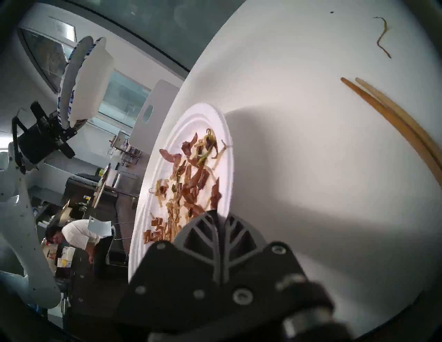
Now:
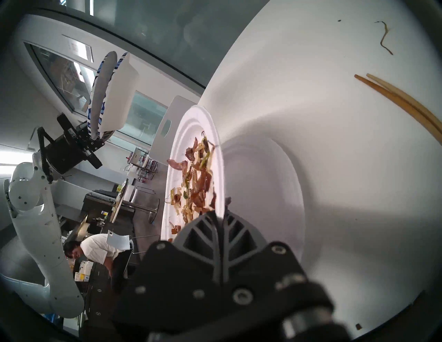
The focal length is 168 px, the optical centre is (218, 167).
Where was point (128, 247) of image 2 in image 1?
[109, 234]
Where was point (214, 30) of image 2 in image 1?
[203, 14]
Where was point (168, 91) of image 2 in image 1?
[153, 74]
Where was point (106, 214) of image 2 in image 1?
[89, 198]
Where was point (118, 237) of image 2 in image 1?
[100, 223]
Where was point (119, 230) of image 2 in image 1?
[101, 215]
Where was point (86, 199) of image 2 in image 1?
[68, 183]
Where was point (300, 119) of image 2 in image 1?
[275, 124]
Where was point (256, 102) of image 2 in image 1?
[234, 97]
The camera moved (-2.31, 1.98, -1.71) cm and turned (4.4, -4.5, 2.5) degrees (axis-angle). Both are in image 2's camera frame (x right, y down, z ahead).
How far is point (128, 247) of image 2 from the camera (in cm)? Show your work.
In image 1: (109, 234)
Lens distortion: too large to triangulate
Depth ≈ 211.3 cm
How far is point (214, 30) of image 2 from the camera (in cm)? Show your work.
In image 1: (203, 14)
Lens distortion: too large to triangulate
Depth ≈ 74.8 cm
